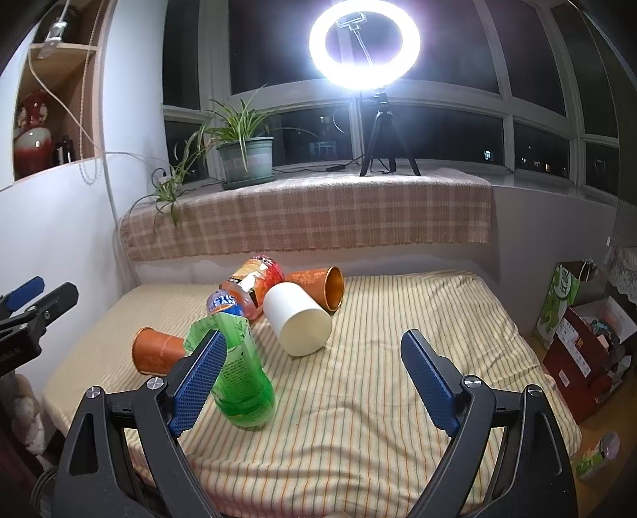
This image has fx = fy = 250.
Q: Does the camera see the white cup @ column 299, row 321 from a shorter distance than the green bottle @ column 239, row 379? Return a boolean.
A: false
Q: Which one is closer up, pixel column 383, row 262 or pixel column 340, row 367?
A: pixel column 340, row 367
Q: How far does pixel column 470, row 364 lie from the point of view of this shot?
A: 0.244 m
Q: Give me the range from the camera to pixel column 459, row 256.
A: 0.465 m
